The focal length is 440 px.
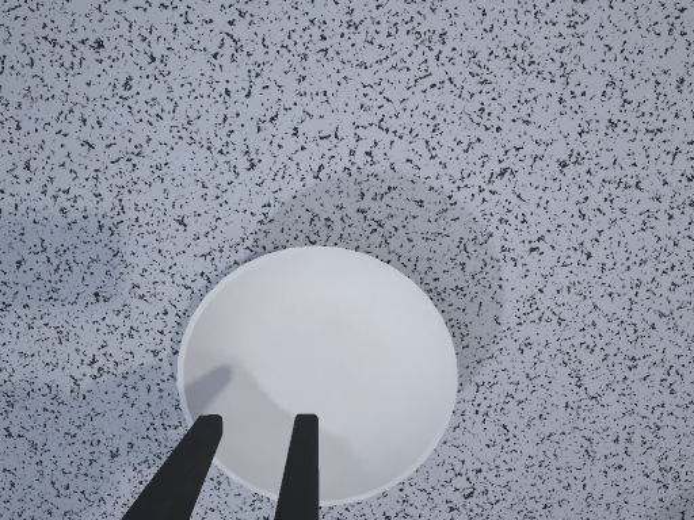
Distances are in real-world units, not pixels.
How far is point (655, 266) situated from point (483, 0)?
0.155m

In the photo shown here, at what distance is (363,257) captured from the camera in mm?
199

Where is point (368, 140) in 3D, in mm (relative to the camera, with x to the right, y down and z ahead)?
(10, -57, 212)

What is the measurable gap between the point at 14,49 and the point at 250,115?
0.362 feet

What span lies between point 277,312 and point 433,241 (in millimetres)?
86

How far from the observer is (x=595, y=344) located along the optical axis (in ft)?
0.763

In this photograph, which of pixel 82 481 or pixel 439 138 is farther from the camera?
pixel 82 481

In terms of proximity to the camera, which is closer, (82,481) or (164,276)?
(164,276)

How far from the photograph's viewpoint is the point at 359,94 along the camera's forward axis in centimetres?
20.8

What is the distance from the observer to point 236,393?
0.229 metres

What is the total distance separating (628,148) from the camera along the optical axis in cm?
21.3

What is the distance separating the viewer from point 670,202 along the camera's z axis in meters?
0.218

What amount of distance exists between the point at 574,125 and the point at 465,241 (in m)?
0.074

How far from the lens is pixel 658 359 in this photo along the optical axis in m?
0.234

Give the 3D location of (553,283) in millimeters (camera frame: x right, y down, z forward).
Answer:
(105, 12, 226)

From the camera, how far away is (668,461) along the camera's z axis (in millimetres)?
246

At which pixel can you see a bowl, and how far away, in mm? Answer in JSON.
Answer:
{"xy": [323, 363], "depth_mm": 229}
